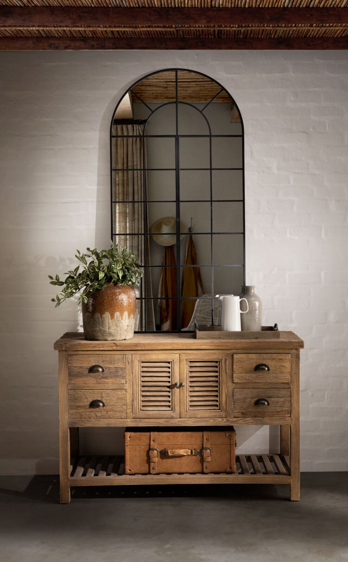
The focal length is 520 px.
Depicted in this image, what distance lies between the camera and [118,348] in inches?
120

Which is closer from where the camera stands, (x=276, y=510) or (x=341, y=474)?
(x=276, y=510)

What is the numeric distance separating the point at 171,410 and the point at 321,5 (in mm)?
2544

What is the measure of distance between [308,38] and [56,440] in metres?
3.20

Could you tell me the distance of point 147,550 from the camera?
2604 mm

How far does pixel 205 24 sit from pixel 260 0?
356mm

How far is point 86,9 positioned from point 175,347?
2.09 m

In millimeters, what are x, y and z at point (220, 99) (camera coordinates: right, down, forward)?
(319, -1246, 3564)

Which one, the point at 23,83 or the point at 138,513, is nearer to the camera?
the point at 138,513

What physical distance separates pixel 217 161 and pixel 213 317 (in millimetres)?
1086

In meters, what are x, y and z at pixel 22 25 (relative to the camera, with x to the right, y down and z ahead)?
(-0.92, -1.55, 3.17)

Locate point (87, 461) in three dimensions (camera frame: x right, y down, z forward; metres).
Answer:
(-0.57, 1.19, 3.44)

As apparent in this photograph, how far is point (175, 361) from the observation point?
3.06m

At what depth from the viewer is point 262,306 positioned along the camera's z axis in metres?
3.58

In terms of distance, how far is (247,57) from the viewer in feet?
11.6

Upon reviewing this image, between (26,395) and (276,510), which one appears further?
(26,395)

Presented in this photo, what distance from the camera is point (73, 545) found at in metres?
2.66

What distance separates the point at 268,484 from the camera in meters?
3.35

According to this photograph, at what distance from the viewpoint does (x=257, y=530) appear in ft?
9.11

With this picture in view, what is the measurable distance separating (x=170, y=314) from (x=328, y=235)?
47.7 inches

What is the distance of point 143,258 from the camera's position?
3.61m
